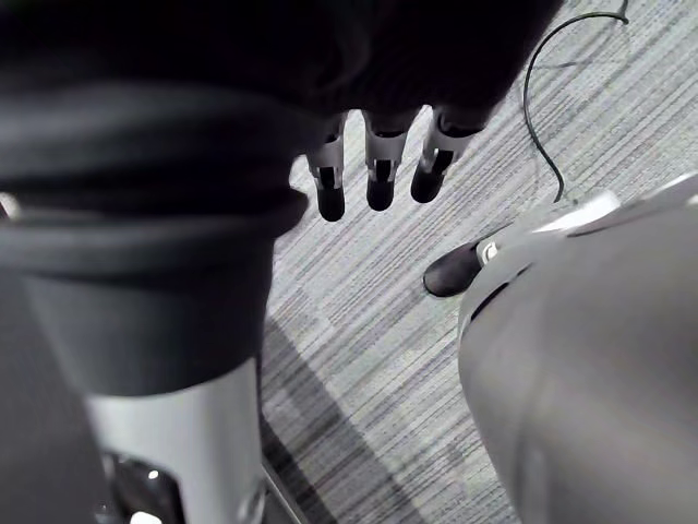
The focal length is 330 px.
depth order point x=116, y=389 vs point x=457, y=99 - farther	Point x=457, y=99
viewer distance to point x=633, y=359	0.106 metres
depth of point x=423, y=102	0.077 metres
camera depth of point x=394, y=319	0.634 metres
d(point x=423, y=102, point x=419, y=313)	0.569 metres
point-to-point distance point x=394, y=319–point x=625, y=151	0.463 metres
